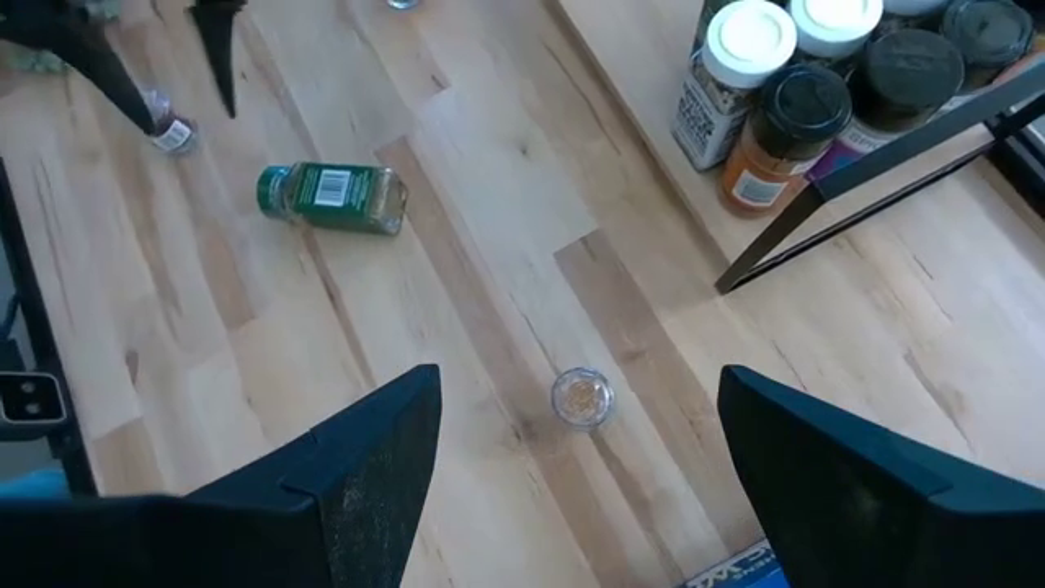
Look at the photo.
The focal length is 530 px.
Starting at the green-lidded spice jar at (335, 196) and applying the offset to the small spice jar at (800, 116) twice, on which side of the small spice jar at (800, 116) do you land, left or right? right
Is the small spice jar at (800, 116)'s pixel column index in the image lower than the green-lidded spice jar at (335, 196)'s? no
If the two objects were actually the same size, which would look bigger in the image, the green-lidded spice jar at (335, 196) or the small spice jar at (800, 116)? the small spice jar
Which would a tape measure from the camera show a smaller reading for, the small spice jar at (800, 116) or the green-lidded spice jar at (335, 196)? the small spice jar
